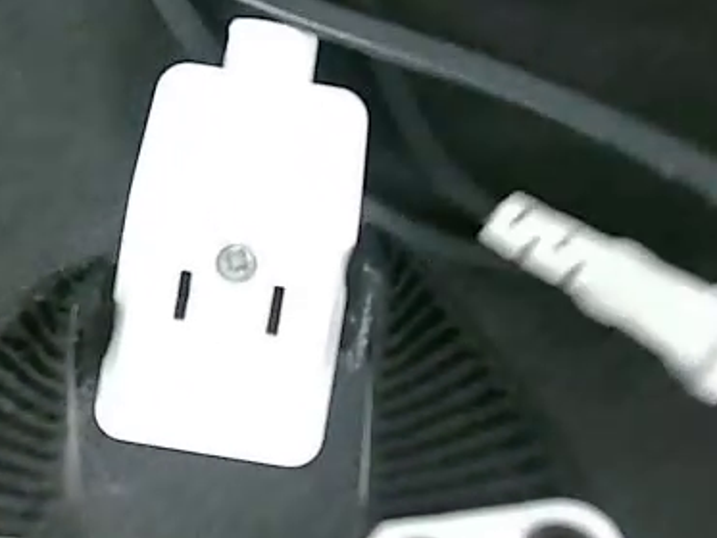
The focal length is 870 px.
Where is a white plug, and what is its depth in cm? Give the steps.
Location: (243, 216)
Endpoints: (203, 452), (275, 24)
Apparent size = √((275 − 203)² + (452 − 24)²) = 434 px
Actual size ≈ 5.8 cm
Distance = focal length × actual size / apparent size = 870 × 5.8 / 434 = 11.6 cm
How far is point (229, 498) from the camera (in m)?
0.156
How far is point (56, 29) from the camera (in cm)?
13.1
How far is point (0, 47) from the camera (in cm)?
13.2
